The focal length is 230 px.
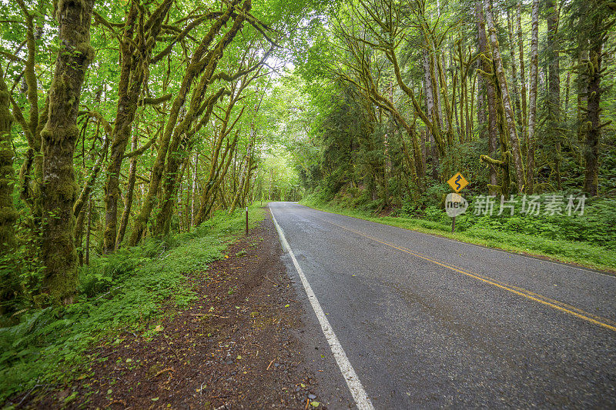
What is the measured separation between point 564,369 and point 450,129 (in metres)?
13.6

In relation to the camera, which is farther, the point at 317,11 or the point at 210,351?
the point at 317,11

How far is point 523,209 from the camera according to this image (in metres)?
9.27

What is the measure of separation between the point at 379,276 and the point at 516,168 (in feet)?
32.8

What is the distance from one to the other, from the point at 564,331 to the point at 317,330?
3044 mm

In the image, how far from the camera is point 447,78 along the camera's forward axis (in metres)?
21.8

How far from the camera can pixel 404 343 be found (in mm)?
2658

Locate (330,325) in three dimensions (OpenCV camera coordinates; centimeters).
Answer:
(30, 162, 303)

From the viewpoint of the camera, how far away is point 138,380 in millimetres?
2188

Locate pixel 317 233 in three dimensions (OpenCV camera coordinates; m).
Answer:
(0.40, 1.17, 9.30)

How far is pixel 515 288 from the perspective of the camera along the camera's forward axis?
4020mm

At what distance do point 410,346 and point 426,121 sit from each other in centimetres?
1316

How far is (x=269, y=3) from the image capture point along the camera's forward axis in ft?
25.8

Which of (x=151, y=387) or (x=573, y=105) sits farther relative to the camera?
(x=573, y=105)

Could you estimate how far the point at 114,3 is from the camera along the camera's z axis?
5520 millimetres

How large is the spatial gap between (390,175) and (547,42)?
988cm

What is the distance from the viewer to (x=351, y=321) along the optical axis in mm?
3123

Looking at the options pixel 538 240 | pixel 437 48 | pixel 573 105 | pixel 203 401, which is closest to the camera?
pixel 203 401

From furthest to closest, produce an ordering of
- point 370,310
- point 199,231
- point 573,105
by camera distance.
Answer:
point 573,105
point 199,231
point 370,310

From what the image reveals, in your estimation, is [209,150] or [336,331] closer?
[336,331]

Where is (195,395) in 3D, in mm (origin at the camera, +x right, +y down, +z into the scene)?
(-1004, 1712, 2029)

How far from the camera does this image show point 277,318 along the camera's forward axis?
10.7 feet

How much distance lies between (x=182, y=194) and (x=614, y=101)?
21899mm
